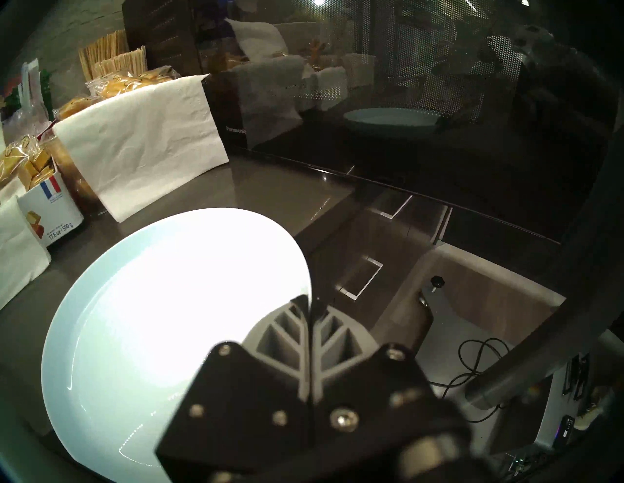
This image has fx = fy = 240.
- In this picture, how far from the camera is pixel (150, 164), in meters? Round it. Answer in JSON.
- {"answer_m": 0.25}
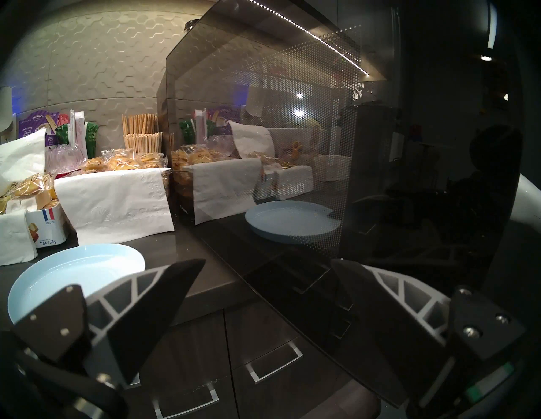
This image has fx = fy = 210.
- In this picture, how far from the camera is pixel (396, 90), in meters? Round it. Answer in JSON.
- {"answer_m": 0.09}
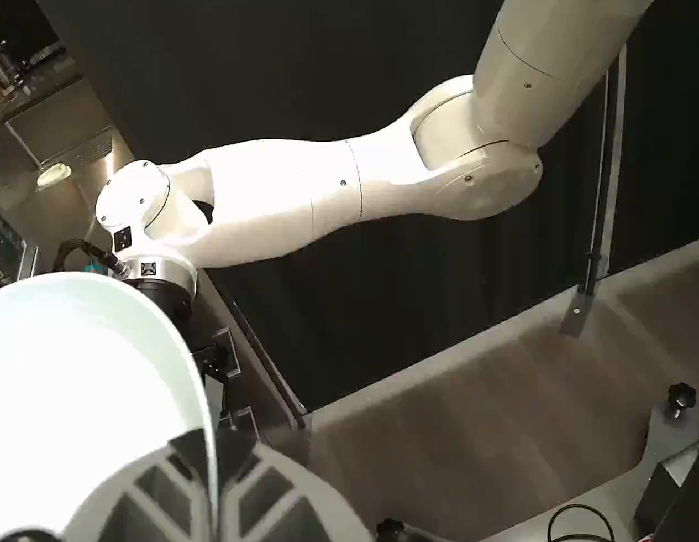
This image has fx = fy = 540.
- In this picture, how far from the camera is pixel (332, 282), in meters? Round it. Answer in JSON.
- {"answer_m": 1.18}
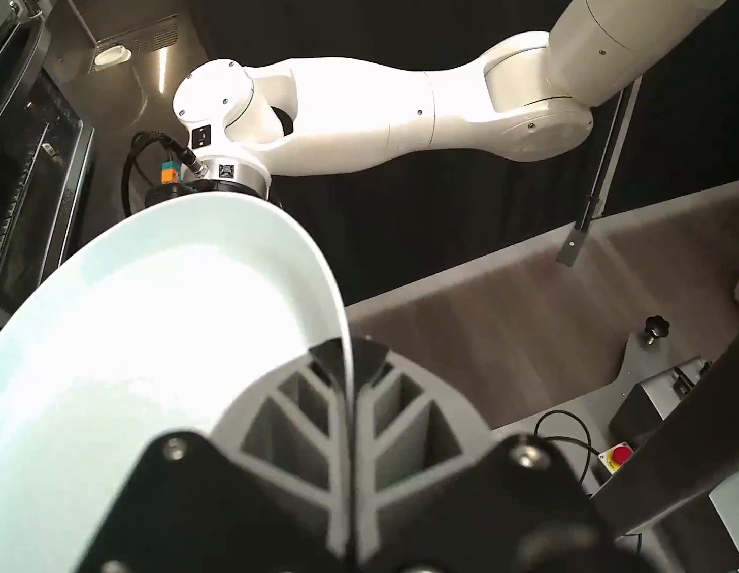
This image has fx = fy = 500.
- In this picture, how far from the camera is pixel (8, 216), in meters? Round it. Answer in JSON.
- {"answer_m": 0.47}
